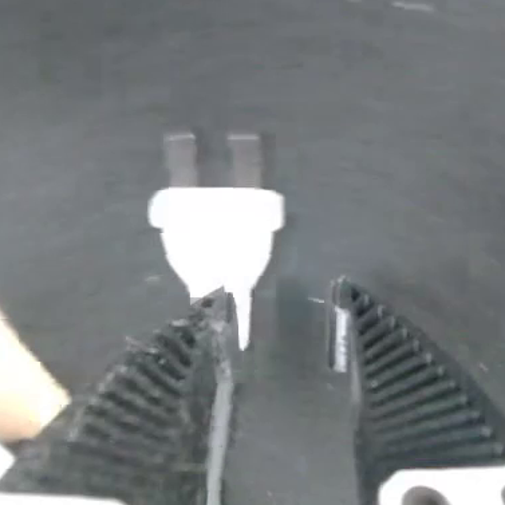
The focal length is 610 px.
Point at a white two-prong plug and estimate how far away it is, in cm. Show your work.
Pixel: (219, 229)
Edges: (149, 217), (271, 247)
Size in pixels = sqrt((271 - 149)^2 + (247 - 217)^2) = 126 px
Real size ≈ 2.8 cm
Distance = focal length * real size / size in pixels = 610 * 2.8 / 126 = 13.6 cm
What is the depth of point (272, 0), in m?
0.118
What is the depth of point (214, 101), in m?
0.127
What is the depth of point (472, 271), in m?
0.145
